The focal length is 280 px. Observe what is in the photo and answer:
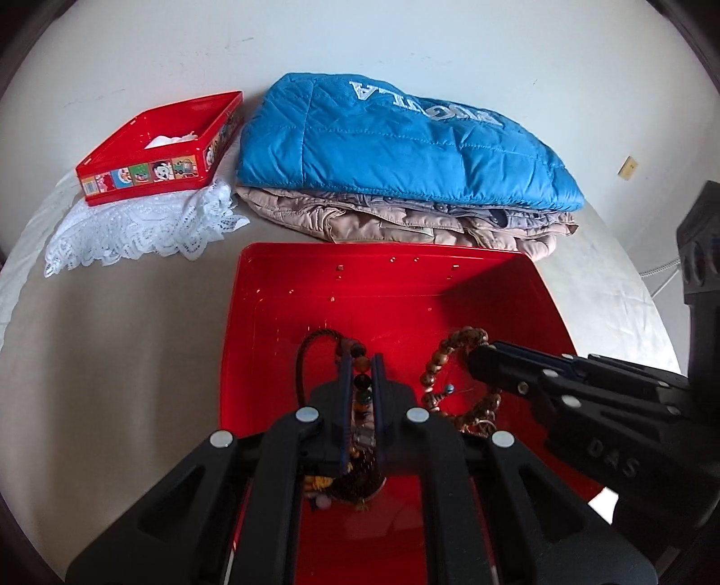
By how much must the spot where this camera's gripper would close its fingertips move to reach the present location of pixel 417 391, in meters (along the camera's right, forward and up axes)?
(0.044, 0.078, -0.041)

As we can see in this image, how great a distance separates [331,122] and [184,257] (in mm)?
207

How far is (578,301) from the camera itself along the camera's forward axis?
305mm

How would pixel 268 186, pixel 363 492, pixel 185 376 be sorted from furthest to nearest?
1. pixel 268 186
2. pixel 185 376
3. pixel 363 492

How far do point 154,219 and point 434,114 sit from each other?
0.37 m

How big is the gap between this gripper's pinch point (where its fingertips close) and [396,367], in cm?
9.5

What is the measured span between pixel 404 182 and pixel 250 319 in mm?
195

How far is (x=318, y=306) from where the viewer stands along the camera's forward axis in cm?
23.7

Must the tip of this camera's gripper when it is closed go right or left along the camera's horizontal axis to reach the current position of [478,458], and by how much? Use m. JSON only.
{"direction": "right", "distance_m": 0.034}

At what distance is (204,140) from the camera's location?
0.25 meters

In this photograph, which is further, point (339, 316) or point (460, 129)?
point (460, 129)

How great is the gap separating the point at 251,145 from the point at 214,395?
232 mm

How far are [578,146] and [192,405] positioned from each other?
35.98 inches

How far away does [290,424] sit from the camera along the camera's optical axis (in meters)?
0.07

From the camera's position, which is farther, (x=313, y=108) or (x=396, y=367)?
(x=313, y=108)

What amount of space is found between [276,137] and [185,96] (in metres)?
0.34

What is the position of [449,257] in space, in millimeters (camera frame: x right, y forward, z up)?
(74, 224, 33)

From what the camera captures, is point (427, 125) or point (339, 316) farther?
point (427, 125)

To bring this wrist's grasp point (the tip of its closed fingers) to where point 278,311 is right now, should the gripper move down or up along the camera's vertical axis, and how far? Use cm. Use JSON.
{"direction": "up", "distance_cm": 2.2}

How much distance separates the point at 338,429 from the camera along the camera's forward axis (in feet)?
0.26

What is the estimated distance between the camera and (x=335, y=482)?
150 millimetres

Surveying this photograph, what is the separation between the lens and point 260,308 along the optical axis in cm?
22.4

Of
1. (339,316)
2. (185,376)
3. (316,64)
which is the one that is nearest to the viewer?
(185,376)

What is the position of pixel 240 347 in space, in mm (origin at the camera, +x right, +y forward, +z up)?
(-78, 165, -33)

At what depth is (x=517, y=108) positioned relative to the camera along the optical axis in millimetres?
430

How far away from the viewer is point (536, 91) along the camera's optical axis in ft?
1.27

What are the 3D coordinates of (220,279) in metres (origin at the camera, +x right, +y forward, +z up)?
(-0.132, 0.235, 0.016)
